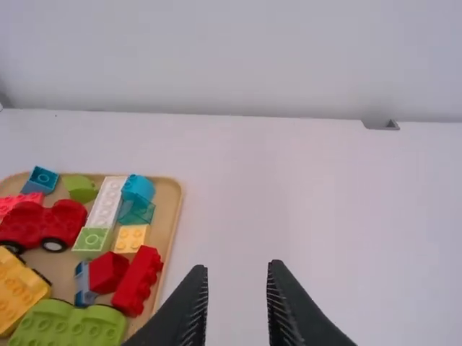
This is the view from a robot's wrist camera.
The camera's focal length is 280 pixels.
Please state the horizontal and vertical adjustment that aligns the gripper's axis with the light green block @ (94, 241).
164 millimetres left, then 135 millimetres down
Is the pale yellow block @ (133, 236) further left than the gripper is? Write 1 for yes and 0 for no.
1
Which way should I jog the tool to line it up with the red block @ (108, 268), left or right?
left
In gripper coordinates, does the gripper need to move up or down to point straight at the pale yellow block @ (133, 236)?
down
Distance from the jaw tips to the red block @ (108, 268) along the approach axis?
about 148 millimetres
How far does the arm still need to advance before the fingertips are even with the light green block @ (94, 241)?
about 184 millimetres
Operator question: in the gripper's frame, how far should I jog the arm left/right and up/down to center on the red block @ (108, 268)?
134 millimetres left, then 141 millimetres down
